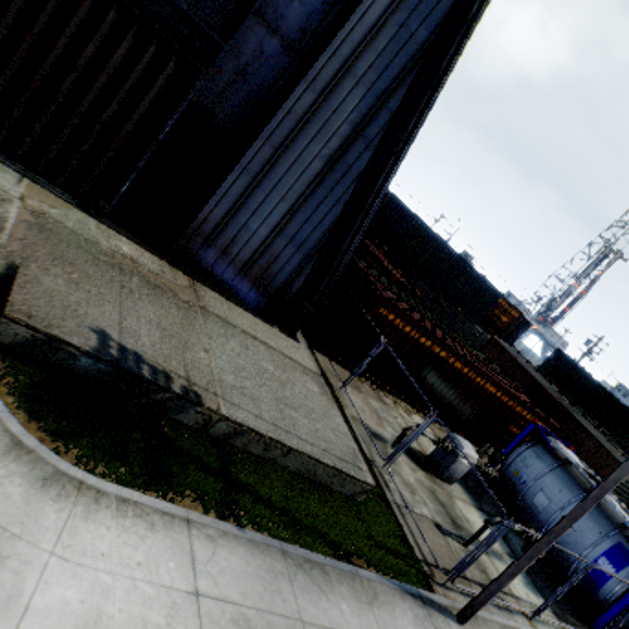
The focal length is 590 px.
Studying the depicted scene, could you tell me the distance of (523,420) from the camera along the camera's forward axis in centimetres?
2518

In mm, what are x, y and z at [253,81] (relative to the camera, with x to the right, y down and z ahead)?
(-1386, -5502, 14425)

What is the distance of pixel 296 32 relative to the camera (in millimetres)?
14142

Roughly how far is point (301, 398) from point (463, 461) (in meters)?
6.80

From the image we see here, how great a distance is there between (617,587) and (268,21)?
18241 mm

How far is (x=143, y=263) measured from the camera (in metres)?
14.5

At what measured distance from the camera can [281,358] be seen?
15.8 m

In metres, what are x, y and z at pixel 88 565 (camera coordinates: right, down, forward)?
(-2.62, 2.97, 6.94)

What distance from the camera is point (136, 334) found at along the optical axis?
11.3 m

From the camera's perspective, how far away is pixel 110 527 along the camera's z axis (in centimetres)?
766

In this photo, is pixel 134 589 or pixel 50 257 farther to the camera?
pixel 50 257

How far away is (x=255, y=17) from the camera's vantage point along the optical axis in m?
13.8

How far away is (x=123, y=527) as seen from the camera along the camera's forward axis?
7.80 m

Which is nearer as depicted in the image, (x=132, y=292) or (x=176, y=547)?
(x=176, y=547)

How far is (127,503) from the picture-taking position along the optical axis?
26.9 ft

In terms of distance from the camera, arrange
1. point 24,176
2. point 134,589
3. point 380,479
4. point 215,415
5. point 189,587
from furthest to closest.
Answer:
point 380,479, point 24,176, point 215,415, point 189,587, point 134,589

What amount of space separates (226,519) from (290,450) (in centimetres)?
253

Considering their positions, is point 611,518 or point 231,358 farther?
point 611,518

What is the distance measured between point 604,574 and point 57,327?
55.5ft

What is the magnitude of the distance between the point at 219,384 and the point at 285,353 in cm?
454

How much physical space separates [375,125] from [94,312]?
29.1 ft

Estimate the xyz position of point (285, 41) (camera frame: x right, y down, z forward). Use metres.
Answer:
(-0.63, -6.36, 14.18)

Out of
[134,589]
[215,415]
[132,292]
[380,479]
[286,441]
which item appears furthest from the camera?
[380,479]
